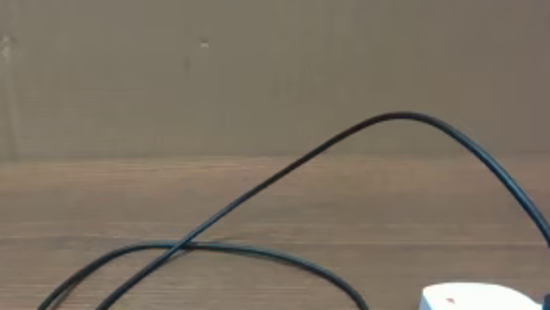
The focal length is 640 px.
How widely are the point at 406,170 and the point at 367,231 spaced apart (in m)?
0.126

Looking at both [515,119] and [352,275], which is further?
[515,119]

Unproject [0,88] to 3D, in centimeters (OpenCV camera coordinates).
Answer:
(-27.0, -6.7, 58.9)

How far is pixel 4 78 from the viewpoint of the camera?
58.6cm

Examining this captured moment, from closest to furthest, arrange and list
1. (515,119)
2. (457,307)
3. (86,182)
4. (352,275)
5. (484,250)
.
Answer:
(457,307) < (352,275) < (484,250) < (86,182) < (515,119)

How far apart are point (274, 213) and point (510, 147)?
0.271m

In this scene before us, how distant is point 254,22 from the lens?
59.7 centimetres

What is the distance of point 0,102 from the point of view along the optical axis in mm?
594

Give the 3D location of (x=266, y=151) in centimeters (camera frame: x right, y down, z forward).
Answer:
(-1.2, -0.4, 64.8)

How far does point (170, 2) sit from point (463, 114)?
300mm

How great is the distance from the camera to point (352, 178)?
60.3 centimetres

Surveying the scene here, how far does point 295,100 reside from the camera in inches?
24.84

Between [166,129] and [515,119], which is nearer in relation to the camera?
[166,129]

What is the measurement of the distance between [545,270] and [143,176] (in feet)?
1.085

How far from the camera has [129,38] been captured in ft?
1.927

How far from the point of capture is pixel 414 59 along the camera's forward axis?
2.066ft

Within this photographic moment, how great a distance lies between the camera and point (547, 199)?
0.582 meters

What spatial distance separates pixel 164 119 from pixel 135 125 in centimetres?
3.0

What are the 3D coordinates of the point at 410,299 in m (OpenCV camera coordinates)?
(0.085, 0.094, 0.436)

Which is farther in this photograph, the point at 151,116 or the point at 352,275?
the point at 151,116

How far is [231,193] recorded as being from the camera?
56.4 cm

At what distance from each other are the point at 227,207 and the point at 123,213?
90 mm

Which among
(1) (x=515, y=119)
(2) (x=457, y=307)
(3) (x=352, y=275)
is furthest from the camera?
(1) (x=515, y=119)
